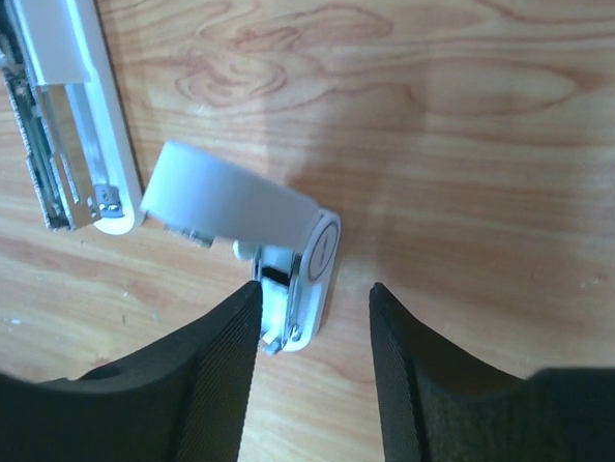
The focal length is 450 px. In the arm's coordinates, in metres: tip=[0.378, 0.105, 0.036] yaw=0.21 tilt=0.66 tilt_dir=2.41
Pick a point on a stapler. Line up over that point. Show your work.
Stapler: at (212, 201)
Spot straight below the gripper: (320, 285)
Error right in the image ≈ 0.002 m
Error up in the image ≈ 0.044 m
Image right, in the arm's axes = (cos(yaw), sin(yaw)) = (cos(0.21), sin(0.21)) = (0.978, 0.208)
Image up, in the arm's axes = (-sin(yaw), cos(yaw)) = (-0.208, 0.978)
Move = error right · image right + error up · image up = 0.002 · (0.978, 0.208) + 0.044 · (-0.208, 0.978) = (-0.007, 0.043) m
Goal = tip + move = (0.378, 0.105) + (-0.007, 0.043) = (0.371, 0.148) m
Distance to move = √((-0.007)² + 0.043²) = 0.044 m
Lined up before moving (within 0.02 m)? 0.044 ≥ 0.02, so no
